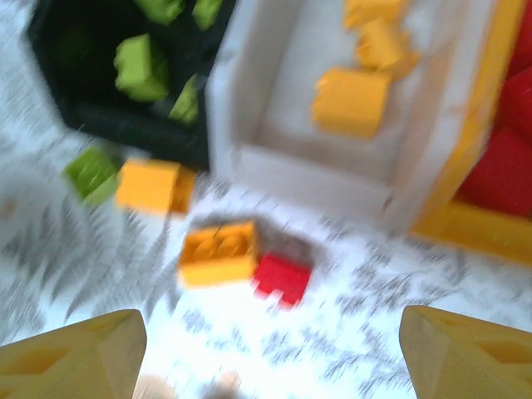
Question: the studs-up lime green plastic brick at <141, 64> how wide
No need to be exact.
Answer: 4 centimetres, roughly.

